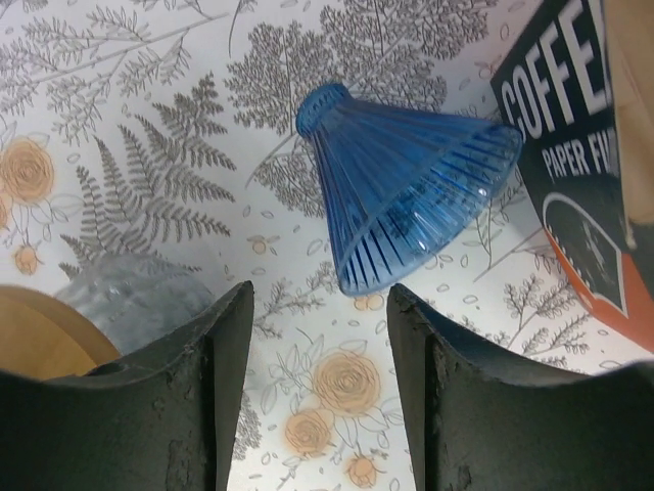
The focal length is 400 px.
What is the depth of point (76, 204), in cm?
24.8
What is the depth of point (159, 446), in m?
0.065
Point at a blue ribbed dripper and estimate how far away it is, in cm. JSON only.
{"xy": [407, 176], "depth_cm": 13.0}
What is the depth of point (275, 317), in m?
0.233
